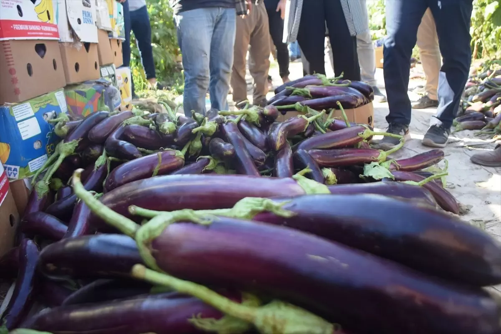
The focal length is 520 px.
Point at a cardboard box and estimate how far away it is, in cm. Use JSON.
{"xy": [350, 114], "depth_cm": 229.4}
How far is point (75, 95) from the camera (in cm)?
210.3
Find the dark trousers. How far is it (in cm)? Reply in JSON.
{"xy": [278, 39], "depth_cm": 407.0}
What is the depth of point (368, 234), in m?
1.06
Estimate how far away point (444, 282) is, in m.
1.03
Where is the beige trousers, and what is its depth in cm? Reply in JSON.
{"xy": [430, 53], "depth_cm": 319.6}
